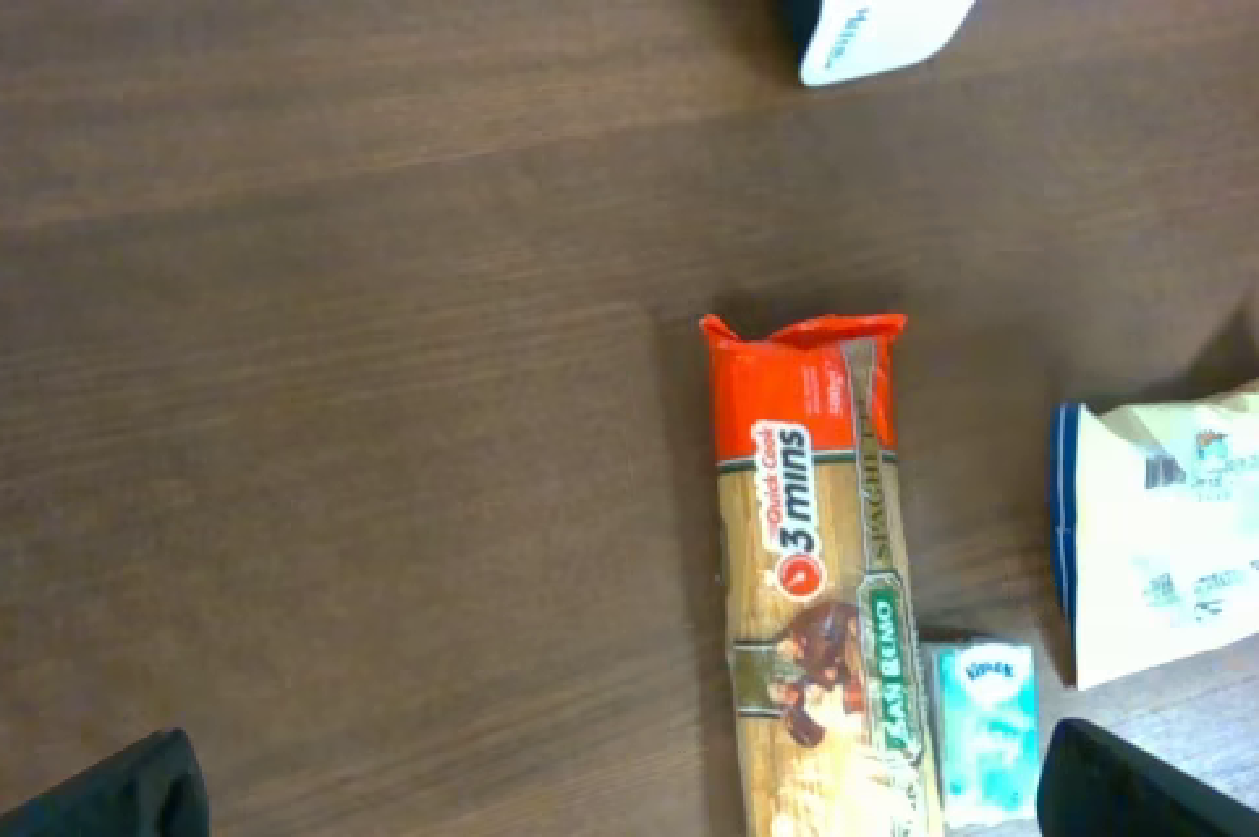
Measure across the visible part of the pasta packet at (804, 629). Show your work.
True span ≈ 7.8 cm
Endpoints: (729, 636), (912, 620)
Span in pixels = √((912 − 729)² + (636 − 620)²) = 184 px
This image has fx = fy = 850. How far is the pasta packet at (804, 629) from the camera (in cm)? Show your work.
Depth = focal length × true span / span in pixels = 850 × 7.8 / 184 = 36.0 cm
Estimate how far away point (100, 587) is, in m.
0.338
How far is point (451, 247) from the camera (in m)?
0.386
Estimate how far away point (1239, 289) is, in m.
0.468
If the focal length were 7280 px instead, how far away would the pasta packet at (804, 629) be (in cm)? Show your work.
Depth = focal length × true span / span in pixels = 7280 × 7.8 / 184 = 308.6 cm
